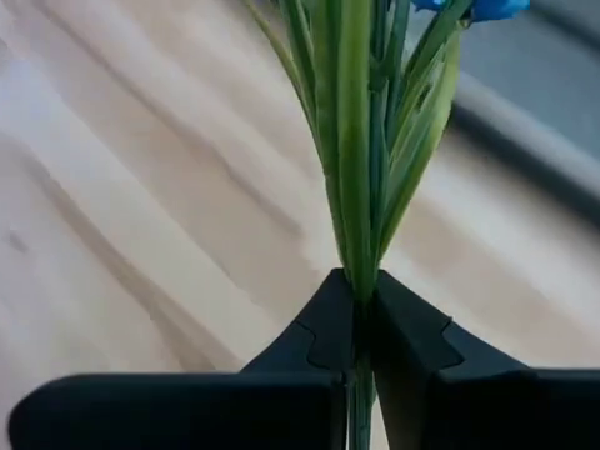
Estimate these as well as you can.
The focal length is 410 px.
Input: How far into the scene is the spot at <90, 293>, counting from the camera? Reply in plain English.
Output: Estimated at 28.4 centimetres.
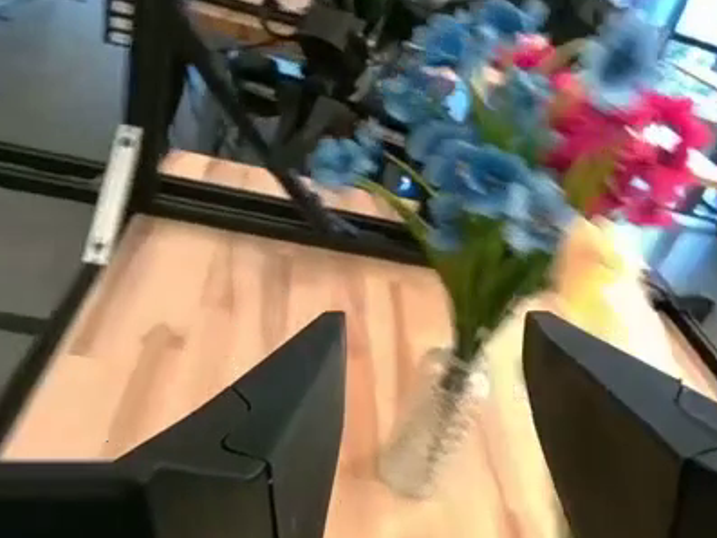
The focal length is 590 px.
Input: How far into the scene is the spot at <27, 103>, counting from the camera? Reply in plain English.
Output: Estimated at 255.5 centimetres.
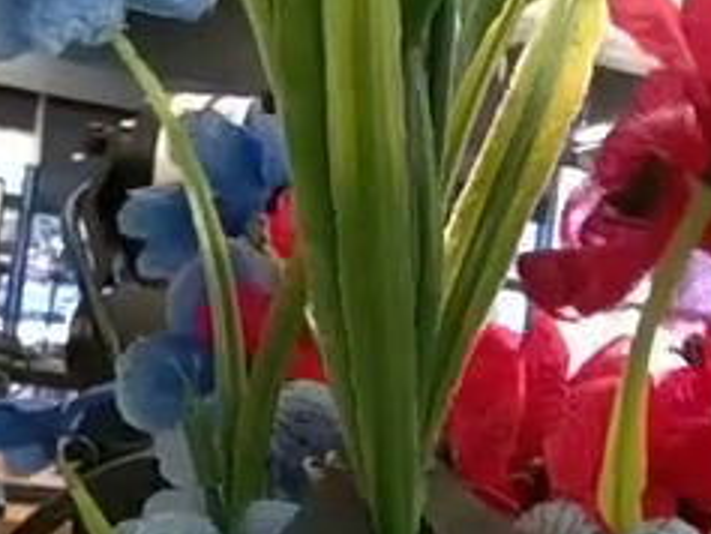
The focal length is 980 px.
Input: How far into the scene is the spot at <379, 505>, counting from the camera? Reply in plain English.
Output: Estimated at 9.2 centimetres.
